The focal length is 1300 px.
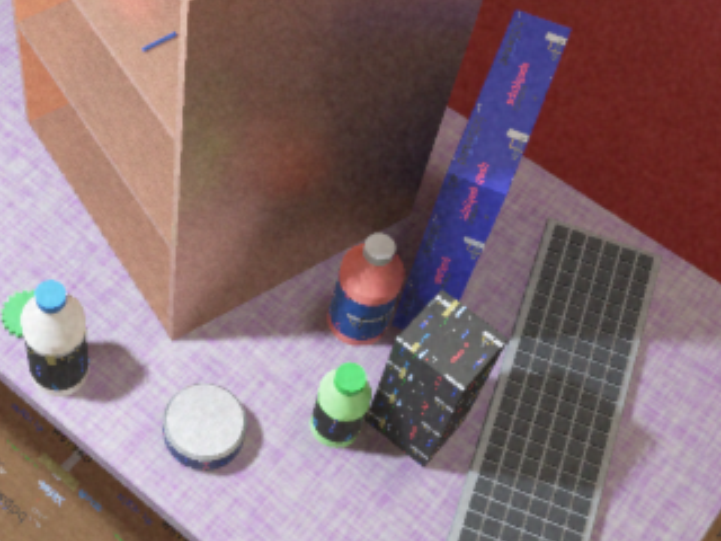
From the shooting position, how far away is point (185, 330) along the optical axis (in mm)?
1385

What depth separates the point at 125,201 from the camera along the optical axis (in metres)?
1.45

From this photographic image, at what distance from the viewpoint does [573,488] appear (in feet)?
4.45

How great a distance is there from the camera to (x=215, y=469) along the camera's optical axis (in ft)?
4.34

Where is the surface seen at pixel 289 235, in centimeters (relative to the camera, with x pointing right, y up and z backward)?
(-7.4, 3.6, -135.1)

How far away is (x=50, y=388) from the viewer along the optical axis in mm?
1319

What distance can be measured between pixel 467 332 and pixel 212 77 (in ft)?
1.19

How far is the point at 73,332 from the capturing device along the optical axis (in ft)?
4.07

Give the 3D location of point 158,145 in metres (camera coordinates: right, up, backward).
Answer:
(-0.200, 0.125, -1.282)

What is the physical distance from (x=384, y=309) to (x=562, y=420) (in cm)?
21.7

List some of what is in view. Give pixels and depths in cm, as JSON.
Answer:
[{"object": "keyboard", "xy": [553, 420], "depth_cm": 139.4}, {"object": "bottle", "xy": [55, 339], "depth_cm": 123.1}, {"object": "box", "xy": [433, 377], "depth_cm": 121.5}]

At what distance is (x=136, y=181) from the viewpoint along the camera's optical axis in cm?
125.7

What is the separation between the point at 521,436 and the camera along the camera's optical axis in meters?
1.38
